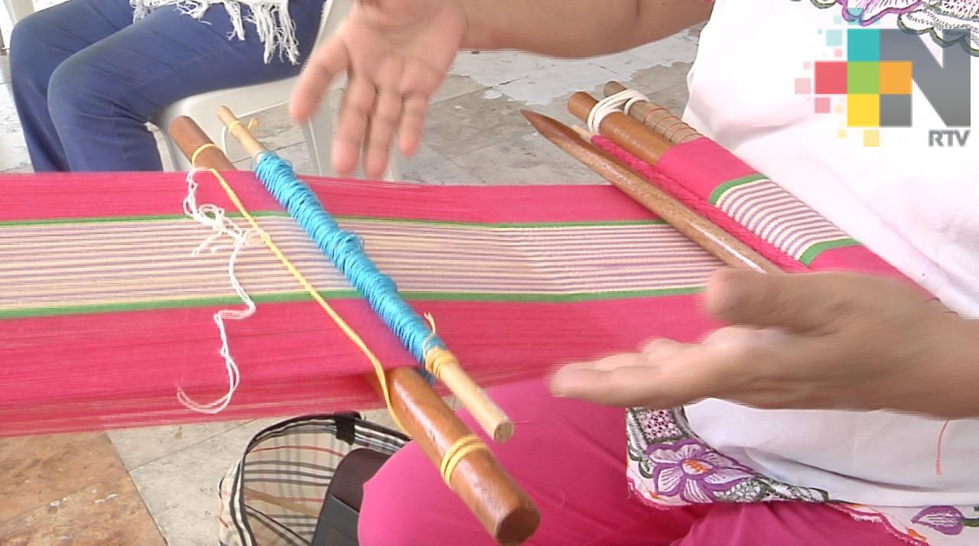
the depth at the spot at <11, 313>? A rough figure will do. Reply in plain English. Along the camera's viewing axis, the spot at <11, 313> is 891 mm out.
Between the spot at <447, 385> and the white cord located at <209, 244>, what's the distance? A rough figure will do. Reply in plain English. In the real scene, the spot at <447, 385> and the white cord located at <209, 244> are separated by 222 mm, point to point.
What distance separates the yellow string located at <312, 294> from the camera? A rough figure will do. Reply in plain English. In this image, the depth of the yellow string located at <312, 294> is roughly 933 mm.
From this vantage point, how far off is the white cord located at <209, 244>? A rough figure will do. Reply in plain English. The camera sees the white cord located at <209, 244> at a depth of 970 mm.
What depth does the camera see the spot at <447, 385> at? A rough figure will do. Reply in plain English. The spot at <447, 385> lies at roughly 850 mm from the camera.
